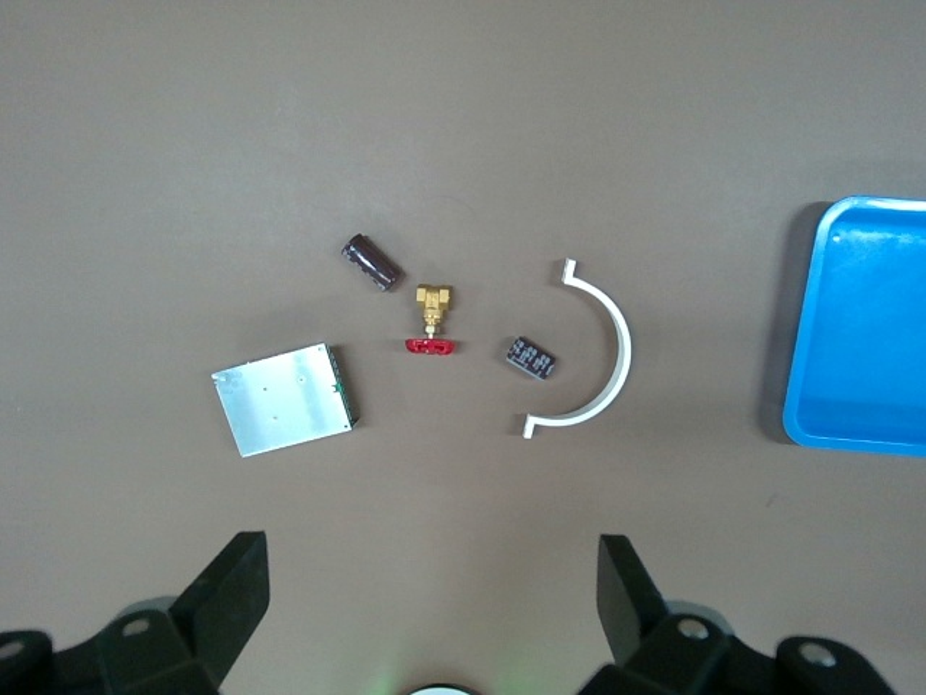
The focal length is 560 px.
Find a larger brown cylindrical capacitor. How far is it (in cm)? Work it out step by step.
Location: (362, 252)
Opposite edges: (349, 240), (394, 283)
Size in the image = √((394 − 349)² + (283 − 240)²) = 62 px
Real size ≈ 6.4 cm
Depth = focal length × real size / size in the image = 560 × 6.4 / 62 = 57.8 cm
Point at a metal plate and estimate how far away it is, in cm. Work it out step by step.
Location: (284, 398)
Opposite edges: (228, 416), (342, 385)
Size in the image = √((342 − 228)² + (416 − 385)²) = 118 px
Real size ≈ 13.2 cm
Depth = focal length × real size / size in the image = 560 × 13.2 / 118 = 62.6 cm
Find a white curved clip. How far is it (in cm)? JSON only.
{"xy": [583, 413], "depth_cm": 61.2}
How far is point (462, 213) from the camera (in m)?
0.599
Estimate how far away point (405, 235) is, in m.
0.605
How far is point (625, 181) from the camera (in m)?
0.588
